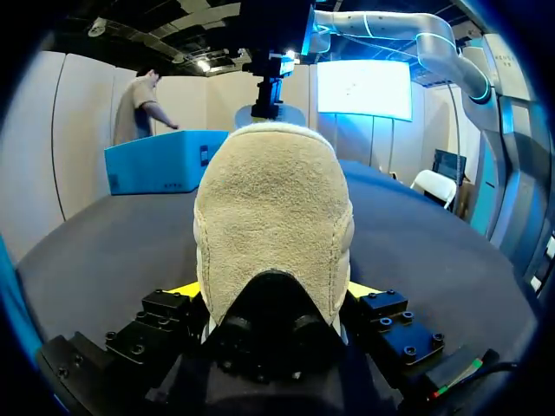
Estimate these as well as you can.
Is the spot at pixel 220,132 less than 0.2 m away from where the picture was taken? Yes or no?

no

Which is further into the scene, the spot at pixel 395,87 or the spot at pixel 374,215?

spot at pixel 395,87

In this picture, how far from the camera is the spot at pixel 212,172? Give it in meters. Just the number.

0.079

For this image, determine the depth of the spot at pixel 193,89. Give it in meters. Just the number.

2.049

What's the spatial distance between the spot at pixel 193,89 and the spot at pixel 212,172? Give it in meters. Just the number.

2.901

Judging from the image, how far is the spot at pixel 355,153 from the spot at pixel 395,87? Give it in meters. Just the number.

0.988

